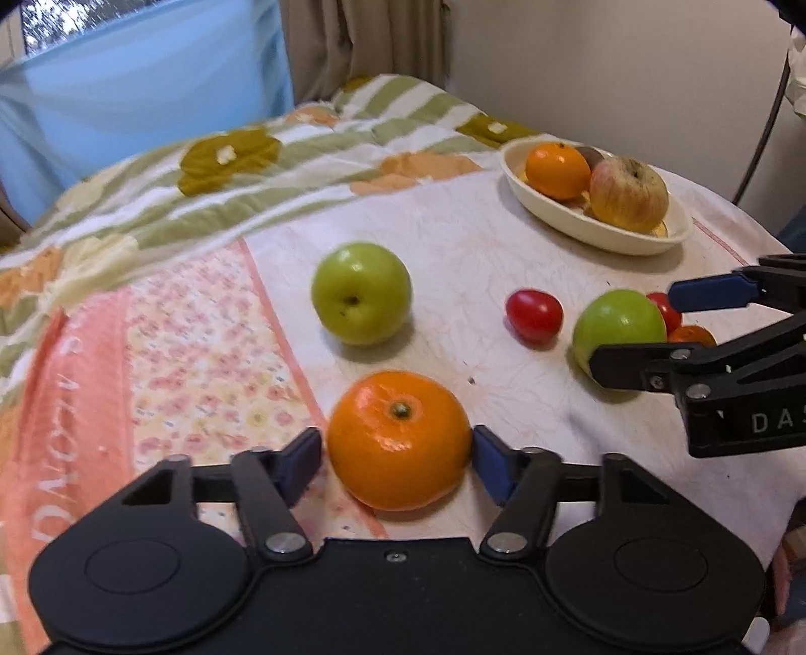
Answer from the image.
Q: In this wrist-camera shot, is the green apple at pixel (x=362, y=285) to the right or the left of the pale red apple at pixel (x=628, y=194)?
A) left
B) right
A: A
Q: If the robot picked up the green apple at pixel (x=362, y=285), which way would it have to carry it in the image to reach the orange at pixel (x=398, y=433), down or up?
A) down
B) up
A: A
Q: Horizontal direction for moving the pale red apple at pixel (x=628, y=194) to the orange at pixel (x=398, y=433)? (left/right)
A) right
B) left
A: B
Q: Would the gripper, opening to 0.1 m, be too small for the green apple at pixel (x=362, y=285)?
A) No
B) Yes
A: A
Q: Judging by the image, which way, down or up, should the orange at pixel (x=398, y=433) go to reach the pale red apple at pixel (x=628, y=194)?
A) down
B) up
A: B
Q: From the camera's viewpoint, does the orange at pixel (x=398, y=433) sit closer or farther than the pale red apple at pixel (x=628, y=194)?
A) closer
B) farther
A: A
